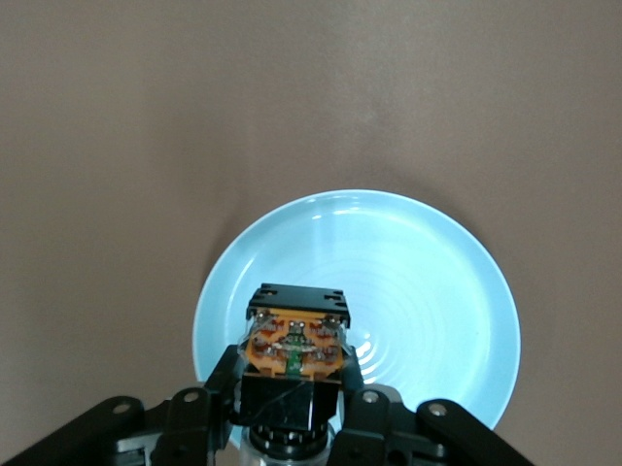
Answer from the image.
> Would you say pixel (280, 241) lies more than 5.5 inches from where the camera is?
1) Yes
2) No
1
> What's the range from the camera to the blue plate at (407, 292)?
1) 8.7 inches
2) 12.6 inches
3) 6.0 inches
1
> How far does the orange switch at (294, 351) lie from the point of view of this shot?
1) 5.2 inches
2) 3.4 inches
1
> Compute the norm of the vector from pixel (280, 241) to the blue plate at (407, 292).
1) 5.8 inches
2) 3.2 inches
2
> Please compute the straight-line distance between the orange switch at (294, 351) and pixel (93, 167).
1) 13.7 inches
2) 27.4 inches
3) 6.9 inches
3
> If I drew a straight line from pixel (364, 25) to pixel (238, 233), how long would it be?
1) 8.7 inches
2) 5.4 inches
2
